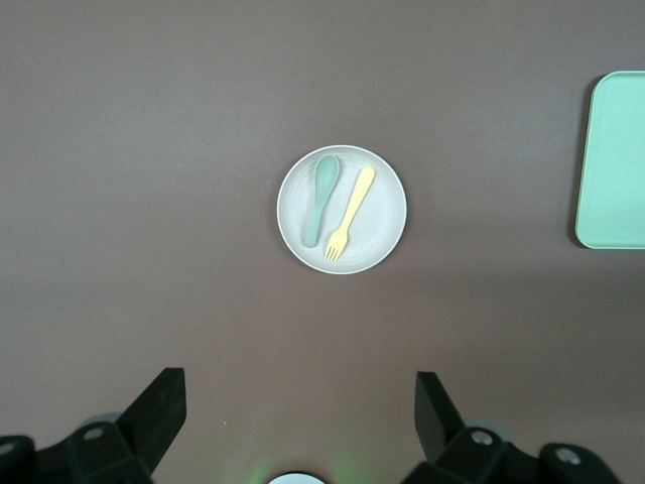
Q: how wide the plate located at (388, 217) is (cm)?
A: 20.3
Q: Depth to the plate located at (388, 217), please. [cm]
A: 62.0
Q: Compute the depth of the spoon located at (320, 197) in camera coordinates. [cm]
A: 61.4
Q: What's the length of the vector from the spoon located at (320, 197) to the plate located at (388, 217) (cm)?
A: 11.2
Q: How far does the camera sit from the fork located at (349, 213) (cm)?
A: 61.8
